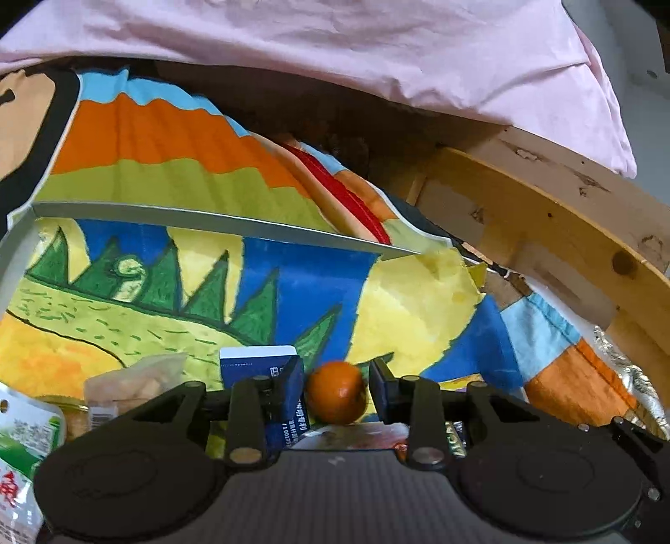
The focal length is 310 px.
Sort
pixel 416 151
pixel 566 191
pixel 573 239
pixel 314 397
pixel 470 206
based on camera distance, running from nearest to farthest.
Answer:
pixel 314 397 → pixel 573 239 → pixel 566 191 → pixel 470 206 → pixel 416 151

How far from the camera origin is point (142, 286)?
0.558 feet

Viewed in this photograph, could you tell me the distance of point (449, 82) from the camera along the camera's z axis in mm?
303

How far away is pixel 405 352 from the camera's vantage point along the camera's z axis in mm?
205

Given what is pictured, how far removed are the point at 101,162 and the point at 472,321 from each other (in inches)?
12.39

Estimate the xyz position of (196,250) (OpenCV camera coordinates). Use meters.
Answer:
(-0.095, -0.027, 0.191)

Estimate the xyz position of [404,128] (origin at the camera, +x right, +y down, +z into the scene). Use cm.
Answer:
(10.9, -26.4, 44.9)

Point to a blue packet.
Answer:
(244, 367)

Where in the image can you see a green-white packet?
[25,435]

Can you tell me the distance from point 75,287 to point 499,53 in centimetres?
52.0

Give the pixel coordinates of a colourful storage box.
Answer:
[210,222]

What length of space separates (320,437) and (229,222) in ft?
0.465

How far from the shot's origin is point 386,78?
29.5 centimetres

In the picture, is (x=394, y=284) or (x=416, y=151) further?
(x=416, y=151)

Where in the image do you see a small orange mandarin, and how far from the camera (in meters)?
(337, 391), 0.145 meters

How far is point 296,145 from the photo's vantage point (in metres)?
0.366

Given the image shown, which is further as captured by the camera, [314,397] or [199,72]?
[199,72]

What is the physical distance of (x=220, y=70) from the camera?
0.280 m

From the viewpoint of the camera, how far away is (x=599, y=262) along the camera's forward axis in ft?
0.737

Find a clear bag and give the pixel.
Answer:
(134,381)

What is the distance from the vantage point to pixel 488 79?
296mm

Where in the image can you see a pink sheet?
(335, 50)

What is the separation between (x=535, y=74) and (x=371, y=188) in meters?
0.319
